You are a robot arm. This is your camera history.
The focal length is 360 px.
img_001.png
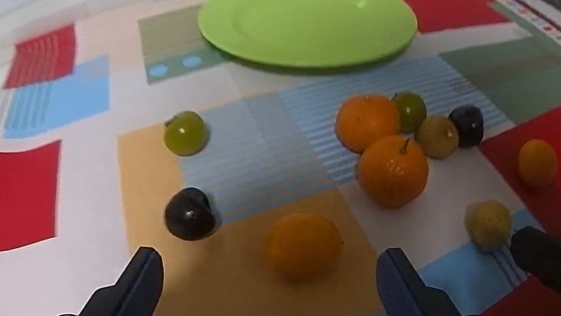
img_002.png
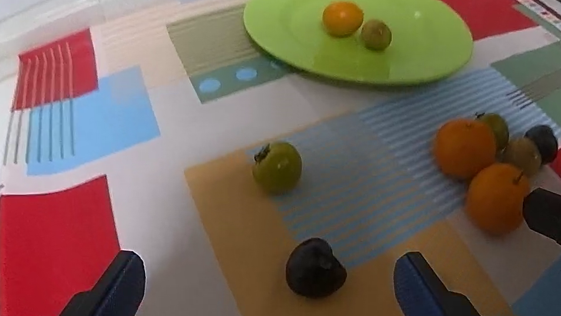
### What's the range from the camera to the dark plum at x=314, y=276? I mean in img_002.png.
The z-distance from the camera to the dark plum at x=314, y=276 is 0.154 m.

